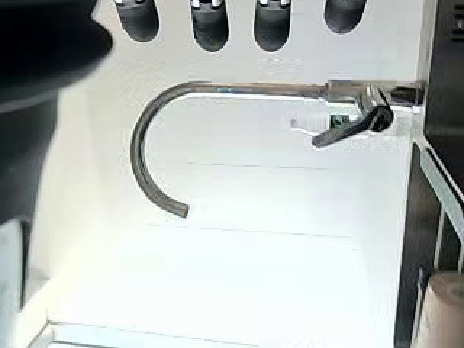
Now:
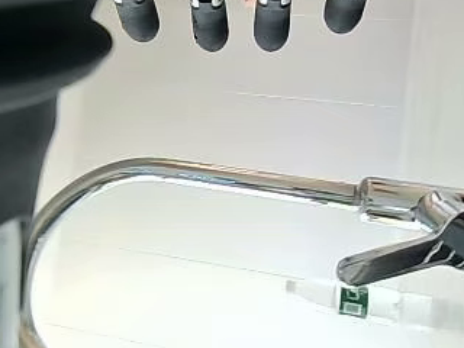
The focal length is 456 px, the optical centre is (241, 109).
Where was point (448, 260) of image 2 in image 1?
[366, 126]
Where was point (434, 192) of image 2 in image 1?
[368, 86]
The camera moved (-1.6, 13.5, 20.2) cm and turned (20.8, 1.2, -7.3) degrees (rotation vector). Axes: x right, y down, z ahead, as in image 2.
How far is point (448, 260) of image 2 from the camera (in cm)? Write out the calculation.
Match in image 1: (366, 126)
Lens distortion: small
Corrected for the turn = (366, 126) rotated by (-20.8, -1.2, 7.3) degrees = (352, 318)
Parallax in x = 352 - 448 = -96 px
Pixels from centre = 352 - 241 = 111 px
Depth = (focal length * move right - pixels from centre * move ahead) / parallax = (456 * (-1.6) - 111 * 20.2) / (-96) = (-729.6 - 2242.2) / (-96) = -2971.8 / (-96) = 31.0 cm
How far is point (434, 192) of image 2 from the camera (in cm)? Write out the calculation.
Match in image 1: (368, 86)
Lens distortion: small
Corrected for the turn = (368, 86) rotated by (-20.8, -1.2, 7.3) degrees = (355, 273)
Parallax in y = 273 - 192 = 81 px
Pixels from centre = 273 - 109 = 164 px
Depth = (focal length * move down - pixels from centre * move ahead) / parallax = (456 * 13.5 - 164 * 20.2) / 81 = (6156 - 3312.8) / 81 = 2843.2 / 81 = 35.1 cm
